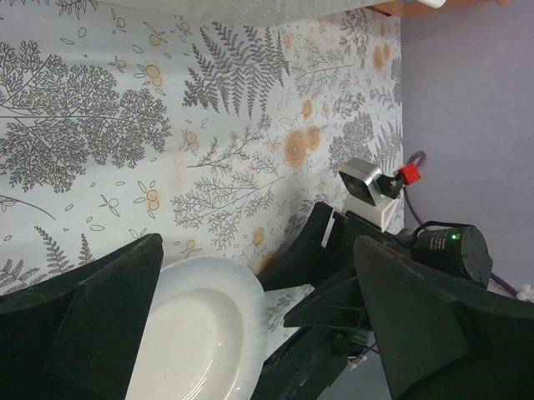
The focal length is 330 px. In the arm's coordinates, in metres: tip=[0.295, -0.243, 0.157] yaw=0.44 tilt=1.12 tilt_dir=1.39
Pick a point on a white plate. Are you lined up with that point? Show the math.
White plate: pixel (203, 346)
Spot straight below the gripper: (113, 219)
Error right in the image ≈ 0.080 m
Error up in the image ≈ -0.124 m
Image right, in the arm's axes = (cos(yaw), sin(yaw)) = (cos(0.44), sin(0.44)) = (0.905, 0.426)
Image up, in the arm's axes = (-sin(yaw), cos(yaw)) = (-0.426, 0.905)
Move = error right × image right + error up × image up = 0.080 × (0.905, 0.426) + (-0.124) × (-0.426, 0.905) = (0.125, -0.078) m
Goal = tip + move = (0.295, -0.243) + (0.125, -0.078) = (0.420, -0.321) m
Distance to move = √(0.125² + (-0.078)²) = 0.147 m
Lined up (within 0.02 m)? 0.147 ≥ 0.02, so no
